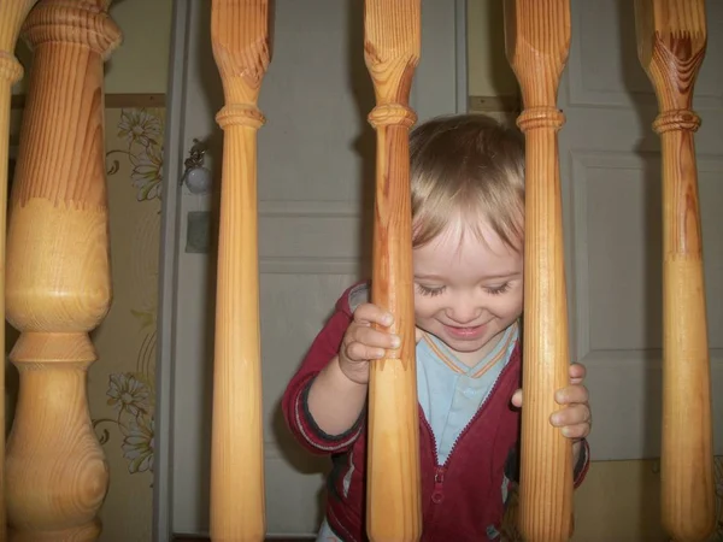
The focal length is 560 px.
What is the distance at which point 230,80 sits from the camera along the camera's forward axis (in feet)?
1.45

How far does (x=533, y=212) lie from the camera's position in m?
0.42

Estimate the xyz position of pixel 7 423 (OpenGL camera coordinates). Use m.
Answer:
(-1.06, -0.46, -1.68)

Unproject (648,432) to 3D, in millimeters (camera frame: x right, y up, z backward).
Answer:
(858, -484, -1676)

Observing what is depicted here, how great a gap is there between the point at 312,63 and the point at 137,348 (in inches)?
42.5

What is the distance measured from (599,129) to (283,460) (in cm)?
144

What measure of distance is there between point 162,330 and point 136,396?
22 cm

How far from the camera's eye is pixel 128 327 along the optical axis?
1.76m

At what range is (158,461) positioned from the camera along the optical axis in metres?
1.71

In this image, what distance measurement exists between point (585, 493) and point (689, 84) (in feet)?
5.02

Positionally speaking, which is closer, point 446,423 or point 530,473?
point 530,473

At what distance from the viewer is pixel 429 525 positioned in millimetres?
925

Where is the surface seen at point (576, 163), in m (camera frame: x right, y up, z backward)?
(0.66, 0.33, -1.73)

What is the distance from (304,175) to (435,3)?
737 millimetres

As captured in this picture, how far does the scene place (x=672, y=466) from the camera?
1.44 feet

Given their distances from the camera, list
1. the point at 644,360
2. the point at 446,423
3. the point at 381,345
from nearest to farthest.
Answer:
the point at 381,345
the point at 446,423
the point at 644,360

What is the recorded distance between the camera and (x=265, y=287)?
1.81 m

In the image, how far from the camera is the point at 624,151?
5.76 feet

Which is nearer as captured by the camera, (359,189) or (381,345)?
(381,345)

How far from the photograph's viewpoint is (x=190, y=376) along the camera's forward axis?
5.83 feet

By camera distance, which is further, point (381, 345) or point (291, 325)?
point (291, 325)

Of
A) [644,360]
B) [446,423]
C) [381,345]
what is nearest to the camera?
[381,345]

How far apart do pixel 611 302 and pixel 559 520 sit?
1.44 metres
